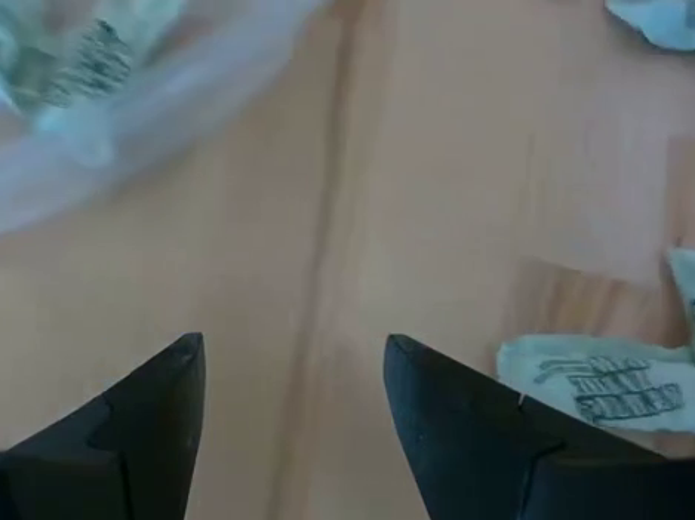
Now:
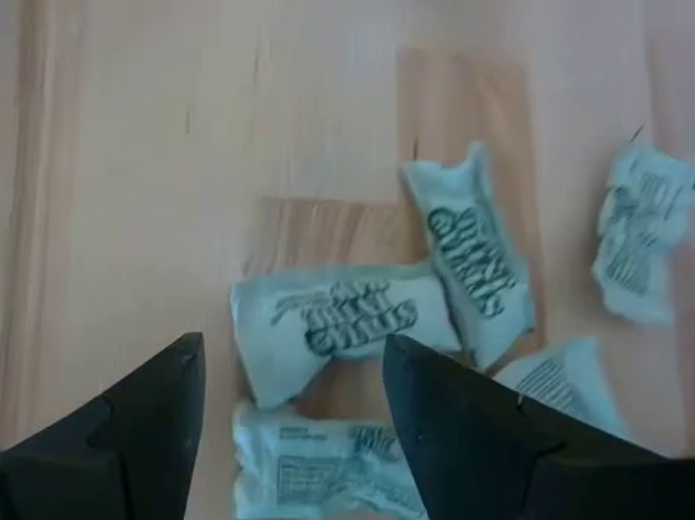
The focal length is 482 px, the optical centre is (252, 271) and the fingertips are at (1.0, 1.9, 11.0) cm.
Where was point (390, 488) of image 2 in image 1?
out of view
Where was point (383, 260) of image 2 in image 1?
[640, 339]
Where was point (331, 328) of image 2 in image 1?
[597, 397]
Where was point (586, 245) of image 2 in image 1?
out of view
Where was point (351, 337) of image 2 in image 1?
[617, 408]
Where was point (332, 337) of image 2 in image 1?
[600, 405]
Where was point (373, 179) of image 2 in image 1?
[635, 261]
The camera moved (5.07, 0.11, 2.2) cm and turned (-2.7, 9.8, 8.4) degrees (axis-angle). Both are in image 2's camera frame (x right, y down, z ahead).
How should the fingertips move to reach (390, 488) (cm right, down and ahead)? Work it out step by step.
In image 1: out of view, so can't triangulate
Depth ≈ 11.1 cm
Right of the camera = (x - centre x) · depth / focal length = (390 - 252) · 11.1 / 482 = 3.2 cm
Down from the camera = (y - centre y) · depth / focal length = (488 - 271) · 11.1 / 482 = 5.0 cm
From the fingertips = (right, down, depth) - fingertips = (3.2, 5.0, 11.1) - (1.0, 1.9, 11.0) = (2.2, 3.1, 0.1) cm
Between the fingers? no
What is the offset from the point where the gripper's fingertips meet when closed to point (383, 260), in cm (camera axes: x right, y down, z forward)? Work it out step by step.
In image 1: (640, 339)
Lens distortion: small
With the camera's turn undone = (640, 339) rotated by (2.7, -9.8, -8.4) degrees = (522, 265)
Parallax in x = 522 - 383 = 139 px
Pixels from centre = 522 - 252 = 270 px
Depth = (focal length · move right - pixels from centre · move ahead) / parallax = (482 · 5.07 - 270 · 2.2) / 139 = (2443.74 - 594) / 139 = 1849.74 / 139 = 13.3 cm
Right of the camera = (x - centre x) · depth / focal length = (383 - 252) · 13.3 / 482 = 3.6 cm
Down from the camera = (y - centre y) · depth / focal length = (260 - 271) · 13.3 / 482 = -0.3 cm
From the fingertips = (right, down, depth) - fingertips = (3.6, -0.3, 13.3) - (1.0, 1.9, 11.0) = (2.6, -2.2, 2.3) cm
Between the fingers? no
